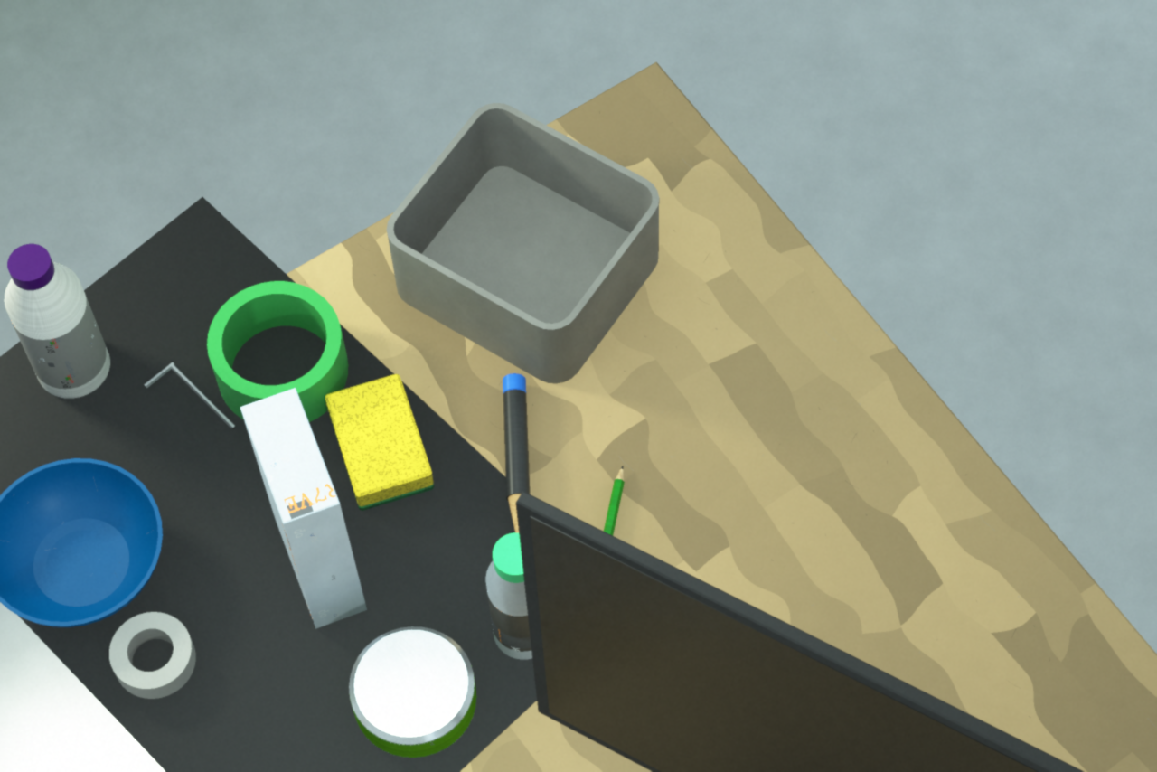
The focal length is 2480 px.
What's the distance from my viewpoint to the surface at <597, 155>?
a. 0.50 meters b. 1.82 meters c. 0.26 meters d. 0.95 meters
b. 1.82 meters
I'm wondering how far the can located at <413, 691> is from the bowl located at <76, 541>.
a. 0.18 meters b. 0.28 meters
b. 0.28 meters
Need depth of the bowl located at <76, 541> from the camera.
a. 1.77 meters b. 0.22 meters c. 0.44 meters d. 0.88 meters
a. 1.77 meters
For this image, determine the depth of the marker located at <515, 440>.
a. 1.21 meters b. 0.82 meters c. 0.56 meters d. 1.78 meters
d. 1.78 meters
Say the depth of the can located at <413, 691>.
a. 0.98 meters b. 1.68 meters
b. 1.68 meters
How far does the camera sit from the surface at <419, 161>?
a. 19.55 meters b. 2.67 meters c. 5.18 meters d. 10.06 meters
b. 2.67 meters
